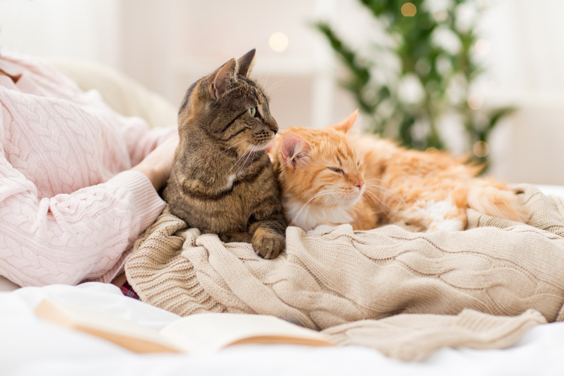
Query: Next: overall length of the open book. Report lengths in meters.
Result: 0.275 metres end to end.
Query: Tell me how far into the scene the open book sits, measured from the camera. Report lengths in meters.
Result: 0.538 metres or so.
